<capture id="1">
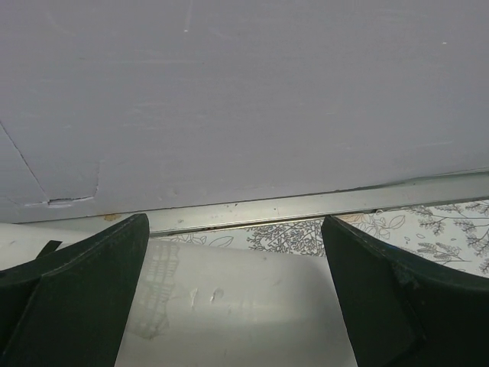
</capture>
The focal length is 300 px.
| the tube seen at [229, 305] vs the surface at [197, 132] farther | the surface at [197, 132] |
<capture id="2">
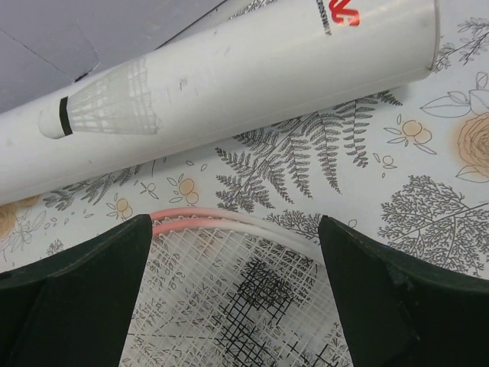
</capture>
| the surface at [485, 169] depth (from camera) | 17 cm |
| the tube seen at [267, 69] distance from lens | 15 cm |
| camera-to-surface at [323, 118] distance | 20 cm |
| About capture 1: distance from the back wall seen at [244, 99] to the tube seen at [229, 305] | 12 cm |
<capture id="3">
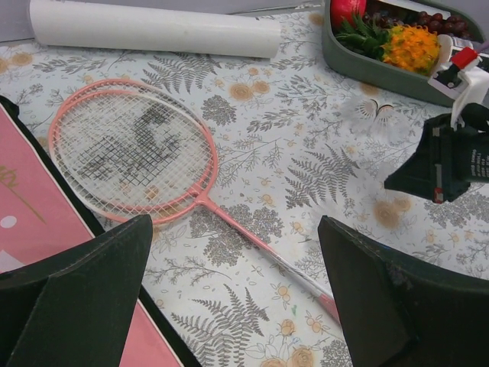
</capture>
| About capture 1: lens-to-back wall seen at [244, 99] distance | 18 cm |
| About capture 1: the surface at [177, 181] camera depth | 23 cm |
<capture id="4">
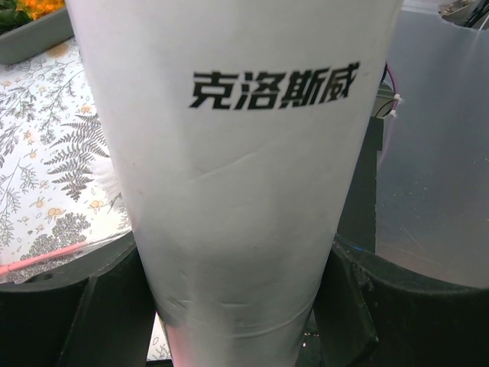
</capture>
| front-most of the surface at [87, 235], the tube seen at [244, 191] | the tube seen at [244, 191] |
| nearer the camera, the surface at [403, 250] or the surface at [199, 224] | the surface at [199, 224] |
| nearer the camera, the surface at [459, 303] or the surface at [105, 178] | the surface at [459, 303] |
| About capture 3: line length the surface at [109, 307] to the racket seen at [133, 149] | 36 cm |
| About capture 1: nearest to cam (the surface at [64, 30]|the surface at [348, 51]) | the surface at [64, 30] |
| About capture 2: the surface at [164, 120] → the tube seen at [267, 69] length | 7 cm |
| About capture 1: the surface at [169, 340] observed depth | 13 cm |
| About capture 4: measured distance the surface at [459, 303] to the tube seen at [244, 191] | 4 cm |
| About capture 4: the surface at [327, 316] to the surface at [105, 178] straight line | 41 cm |
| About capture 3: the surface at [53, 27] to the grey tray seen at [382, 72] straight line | 55 cm |
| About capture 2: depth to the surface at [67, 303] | 8 cm |
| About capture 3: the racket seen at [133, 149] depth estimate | 44 cm |
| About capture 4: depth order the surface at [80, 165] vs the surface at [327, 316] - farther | the surface at [80, 165] |
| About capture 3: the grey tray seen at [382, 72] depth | 54 cm |
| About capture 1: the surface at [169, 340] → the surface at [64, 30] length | 14 cm |
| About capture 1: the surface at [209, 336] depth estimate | 13 cm |
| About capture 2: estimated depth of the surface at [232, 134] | 19 cm |
